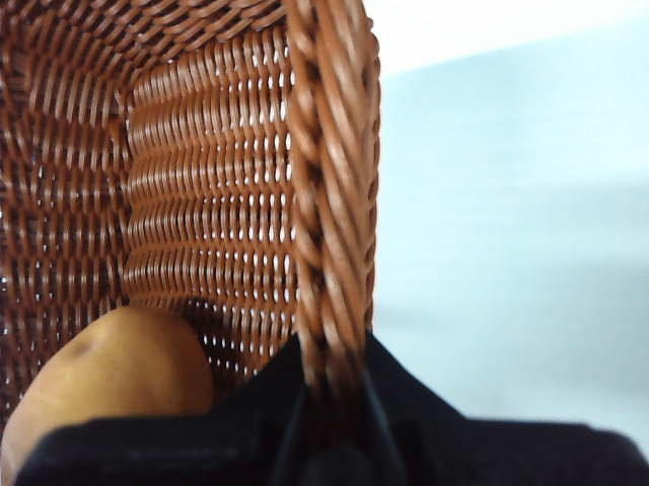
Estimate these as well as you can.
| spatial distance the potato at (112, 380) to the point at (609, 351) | 24.4 cm |
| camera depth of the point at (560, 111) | 30.8 cm |
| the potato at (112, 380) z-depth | 15.1 cm |
